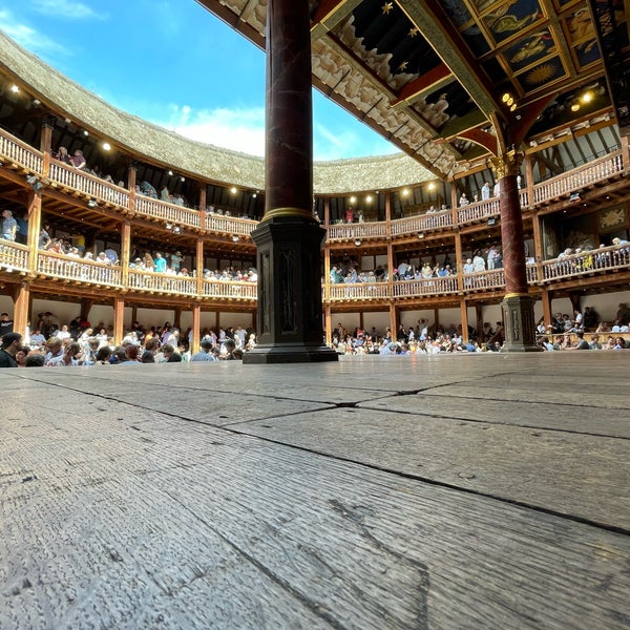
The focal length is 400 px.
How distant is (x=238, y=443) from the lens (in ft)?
1.97

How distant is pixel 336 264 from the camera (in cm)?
1944

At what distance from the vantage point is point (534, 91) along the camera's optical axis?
6969 millimetres

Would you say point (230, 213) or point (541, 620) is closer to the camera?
point (541, 620)

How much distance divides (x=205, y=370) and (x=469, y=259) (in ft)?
49.4

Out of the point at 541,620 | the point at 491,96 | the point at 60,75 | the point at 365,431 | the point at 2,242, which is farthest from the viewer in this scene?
the point at 60,75

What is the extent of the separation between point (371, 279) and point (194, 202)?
8.21 metres

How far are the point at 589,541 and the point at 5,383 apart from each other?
7.35 feet

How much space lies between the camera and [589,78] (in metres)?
6.56

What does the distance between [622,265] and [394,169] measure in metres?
10.8

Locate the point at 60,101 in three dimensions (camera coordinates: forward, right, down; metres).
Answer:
(11.53, -7.30, -6.13)

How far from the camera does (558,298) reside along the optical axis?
1538 cm

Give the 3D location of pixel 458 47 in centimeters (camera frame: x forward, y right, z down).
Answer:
(582, 207, -387)

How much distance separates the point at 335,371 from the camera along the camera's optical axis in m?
2.15

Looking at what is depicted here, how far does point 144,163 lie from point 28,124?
346cm

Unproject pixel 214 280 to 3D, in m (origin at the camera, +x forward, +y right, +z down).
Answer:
(15.16, -3.78, -1.29)

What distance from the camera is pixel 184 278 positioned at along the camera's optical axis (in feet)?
47.4

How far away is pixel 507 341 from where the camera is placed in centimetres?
711

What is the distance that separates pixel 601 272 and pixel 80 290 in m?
15.2

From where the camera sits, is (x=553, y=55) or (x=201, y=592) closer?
(x=201, y=592)

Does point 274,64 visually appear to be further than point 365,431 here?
Yes

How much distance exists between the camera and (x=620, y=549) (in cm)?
27

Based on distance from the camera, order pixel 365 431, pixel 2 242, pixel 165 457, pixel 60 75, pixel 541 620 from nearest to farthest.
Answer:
pixel 541 620, pixel 165 457, pixel 365 431, pixel 2 242, pixel 60 75
